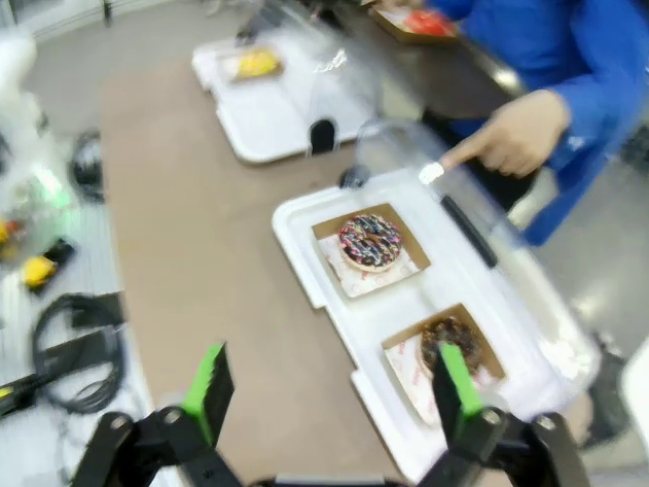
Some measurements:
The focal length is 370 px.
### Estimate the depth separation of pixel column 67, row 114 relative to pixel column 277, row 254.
1.380 meters.

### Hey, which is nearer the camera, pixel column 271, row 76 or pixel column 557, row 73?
Pixel column 557, row 73.

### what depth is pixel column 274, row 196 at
0.617 meters.

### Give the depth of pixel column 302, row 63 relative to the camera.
0.854 meters.

